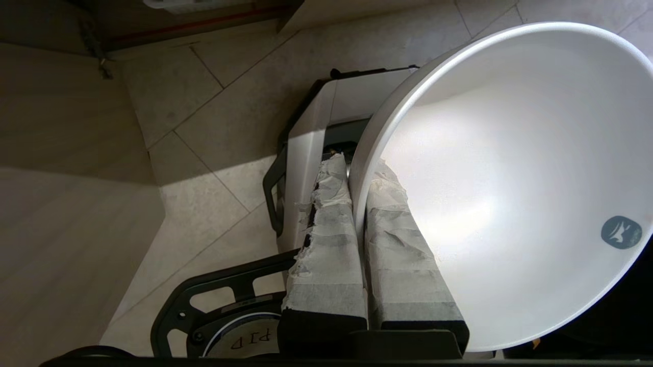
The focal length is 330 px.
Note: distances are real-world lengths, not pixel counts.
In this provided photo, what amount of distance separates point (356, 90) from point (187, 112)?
448mm

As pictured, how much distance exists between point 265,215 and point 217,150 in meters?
0.238

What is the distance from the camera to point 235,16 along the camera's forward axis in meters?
0.772

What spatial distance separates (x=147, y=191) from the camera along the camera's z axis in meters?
0.799

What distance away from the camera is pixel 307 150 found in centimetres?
73.6

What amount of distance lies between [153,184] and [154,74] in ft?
0.907

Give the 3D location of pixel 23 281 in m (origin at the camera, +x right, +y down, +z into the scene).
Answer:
(-0.321, 0.100, 0.351)

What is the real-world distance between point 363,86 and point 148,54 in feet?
1.736

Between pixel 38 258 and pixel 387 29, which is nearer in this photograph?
pixel 38 258

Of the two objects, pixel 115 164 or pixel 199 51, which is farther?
pixel 199 51

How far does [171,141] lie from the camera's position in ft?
2.885

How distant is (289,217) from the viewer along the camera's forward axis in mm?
806

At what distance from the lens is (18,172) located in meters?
0.378

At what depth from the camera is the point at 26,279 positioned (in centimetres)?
35.6

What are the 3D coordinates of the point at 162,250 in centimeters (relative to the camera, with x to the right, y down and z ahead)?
(-47.6, 18.5, 96.1)

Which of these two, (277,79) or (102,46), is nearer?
(102,46)

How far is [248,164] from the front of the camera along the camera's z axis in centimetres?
95.5

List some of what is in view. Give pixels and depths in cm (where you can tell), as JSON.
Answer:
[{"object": "floor tiles", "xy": [214, 116], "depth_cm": 89.6}, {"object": "bowl", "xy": [509, 178]}]
